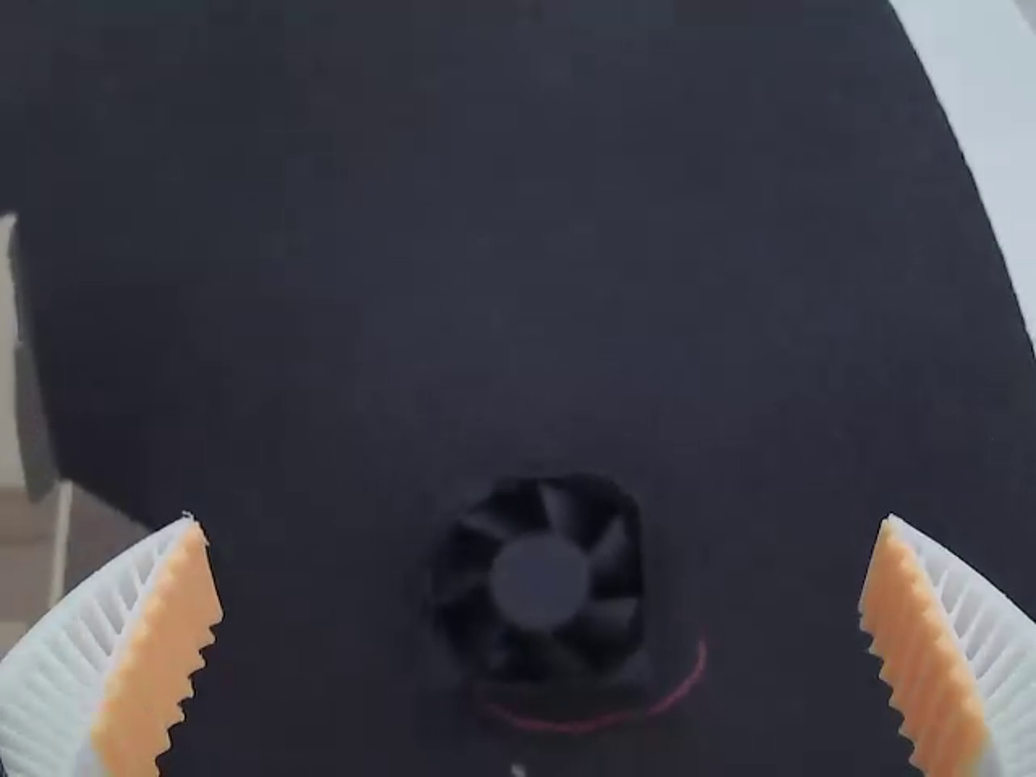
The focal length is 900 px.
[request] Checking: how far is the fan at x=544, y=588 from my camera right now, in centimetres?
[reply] Somewhere near 36.9 centimetres.
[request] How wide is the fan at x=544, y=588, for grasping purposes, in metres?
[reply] About 0.091 metres.
